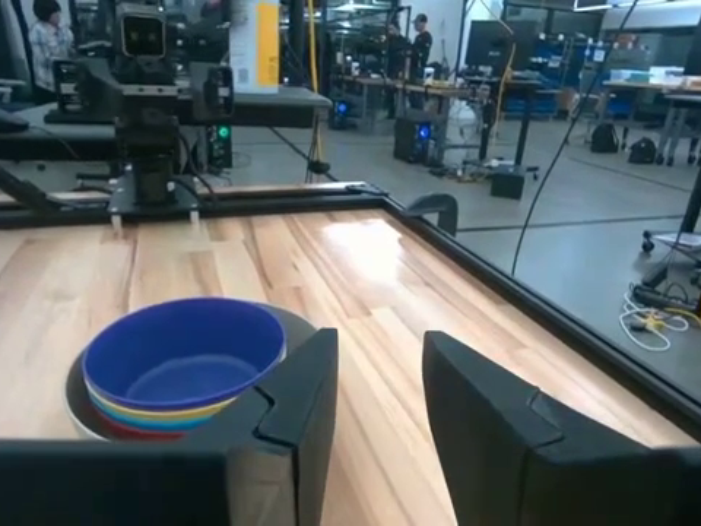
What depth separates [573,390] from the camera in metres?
0.387

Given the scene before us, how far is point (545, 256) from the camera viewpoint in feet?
8.917

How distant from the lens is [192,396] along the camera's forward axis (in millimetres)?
303

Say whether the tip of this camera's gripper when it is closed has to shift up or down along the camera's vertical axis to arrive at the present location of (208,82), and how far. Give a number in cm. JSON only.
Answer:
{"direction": "up", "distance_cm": 22.1}

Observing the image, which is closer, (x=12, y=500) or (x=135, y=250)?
(x=12, y=500)

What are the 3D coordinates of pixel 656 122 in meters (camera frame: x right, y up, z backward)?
(3.104, 1.429, -4.772)

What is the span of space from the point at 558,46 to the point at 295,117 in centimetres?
442.5

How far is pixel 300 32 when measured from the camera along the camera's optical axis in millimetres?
1234

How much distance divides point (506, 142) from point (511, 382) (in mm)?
4903

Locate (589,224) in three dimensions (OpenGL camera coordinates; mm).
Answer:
(1653, 268, -3267)

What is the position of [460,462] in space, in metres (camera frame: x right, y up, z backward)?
(0.019, -0.035, -0.082)

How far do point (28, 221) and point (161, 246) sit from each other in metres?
0.200

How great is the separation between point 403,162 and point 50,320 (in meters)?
4.228

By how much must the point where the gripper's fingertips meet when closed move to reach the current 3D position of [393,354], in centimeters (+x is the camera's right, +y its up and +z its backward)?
(2.8, -6.2, -31.2)

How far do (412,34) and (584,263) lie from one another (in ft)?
9.686

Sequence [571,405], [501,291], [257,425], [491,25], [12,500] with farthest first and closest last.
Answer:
1. [491,25]
2. [501,291]
3. [571,405]
4. [257,425]
5. [12,500]

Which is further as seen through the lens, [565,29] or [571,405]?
[565,29]

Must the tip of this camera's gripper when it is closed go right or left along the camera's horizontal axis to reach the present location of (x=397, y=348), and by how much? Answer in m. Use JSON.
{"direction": "right", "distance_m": 0.033}

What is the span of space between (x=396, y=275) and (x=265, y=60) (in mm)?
698

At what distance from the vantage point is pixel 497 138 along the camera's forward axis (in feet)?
14.897

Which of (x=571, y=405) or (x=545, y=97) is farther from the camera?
(x=545, y=97)

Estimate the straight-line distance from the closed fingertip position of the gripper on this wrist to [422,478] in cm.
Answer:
22.4

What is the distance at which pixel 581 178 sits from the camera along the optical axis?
427.1 centimetres

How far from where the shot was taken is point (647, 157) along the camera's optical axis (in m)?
4.726

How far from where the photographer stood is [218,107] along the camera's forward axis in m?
0.542

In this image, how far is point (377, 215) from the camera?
30.70 inches

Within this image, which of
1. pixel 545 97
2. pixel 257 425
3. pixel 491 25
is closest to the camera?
pixel 257 425
